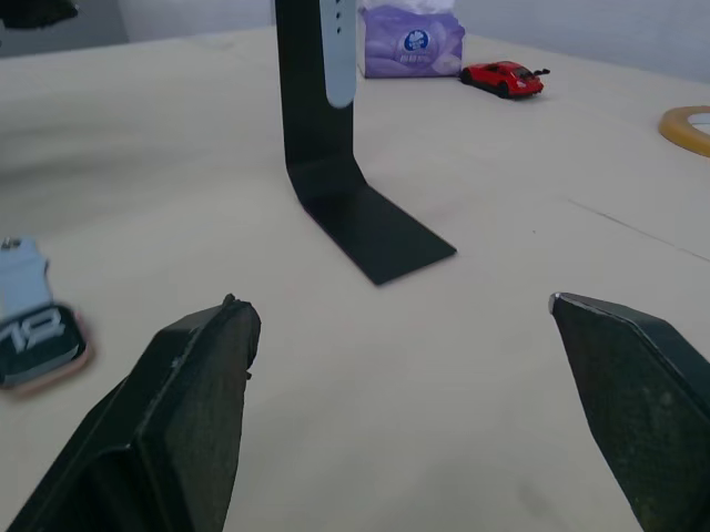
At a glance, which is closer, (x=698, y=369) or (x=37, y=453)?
(x=698, y=369)

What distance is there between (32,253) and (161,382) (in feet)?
0.76

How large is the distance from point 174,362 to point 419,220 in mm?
223

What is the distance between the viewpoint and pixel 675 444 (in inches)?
2.48

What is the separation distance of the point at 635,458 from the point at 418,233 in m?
0.19

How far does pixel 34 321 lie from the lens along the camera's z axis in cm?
18.7

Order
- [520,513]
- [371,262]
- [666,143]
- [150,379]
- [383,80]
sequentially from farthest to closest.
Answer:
1. [383,80]
2. [666,143]
3. [371,262]
4. [520,513]
5. [150,379]

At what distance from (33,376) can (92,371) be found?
20 millimetres

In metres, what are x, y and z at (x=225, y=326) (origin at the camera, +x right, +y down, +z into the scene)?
(-0.023, 0.012, 0.081)

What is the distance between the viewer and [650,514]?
6.9cm

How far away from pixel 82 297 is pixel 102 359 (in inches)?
1.84

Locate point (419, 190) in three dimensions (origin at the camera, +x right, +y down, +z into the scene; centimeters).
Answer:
(4.9, -5.0, 30.4)

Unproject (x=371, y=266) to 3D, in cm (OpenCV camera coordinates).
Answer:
(1.1, 0.3, 23.1)

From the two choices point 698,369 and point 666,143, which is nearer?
point 698,369

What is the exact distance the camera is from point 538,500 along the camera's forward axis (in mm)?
115

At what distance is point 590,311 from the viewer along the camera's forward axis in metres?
0.08

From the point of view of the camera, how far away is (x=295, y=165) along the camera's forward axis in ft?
0.96

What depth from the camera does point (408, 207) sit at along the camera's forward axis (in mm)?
284

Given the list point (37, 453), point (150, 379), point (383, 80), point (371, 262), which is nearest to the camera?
point (150, 379)

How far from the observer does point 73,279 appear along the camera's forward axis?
22.3 centimetres

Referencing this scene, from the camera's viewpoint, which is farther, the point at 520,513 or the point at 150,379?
the point at 520,513

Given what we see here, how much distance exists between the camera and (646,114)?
0.43 m
